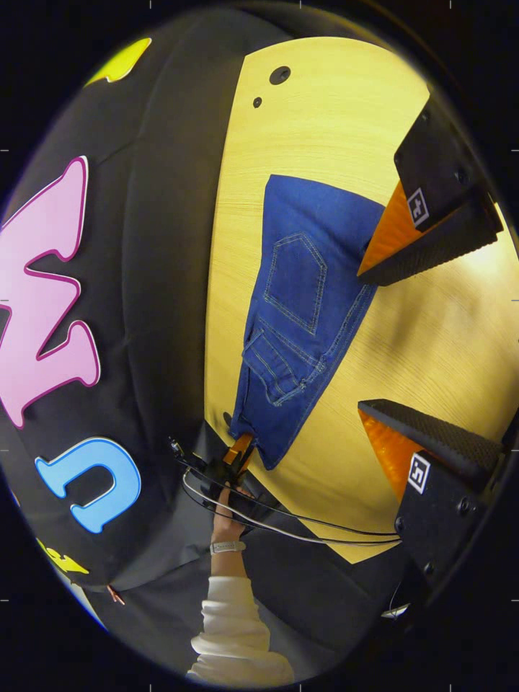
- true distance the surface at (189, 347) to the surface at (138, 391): 17 cm
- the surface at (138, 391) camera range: 42 cm
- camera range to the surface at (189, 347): 53 cm
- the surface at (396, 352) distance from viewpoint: 26 cm
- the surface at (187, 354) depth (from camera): 53 cm
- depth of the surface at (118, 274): 29 cm
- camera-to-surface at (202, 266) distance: 46 cm
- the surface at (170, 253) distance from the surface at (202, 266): 10 cm
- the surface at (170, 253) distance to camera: 37 cm
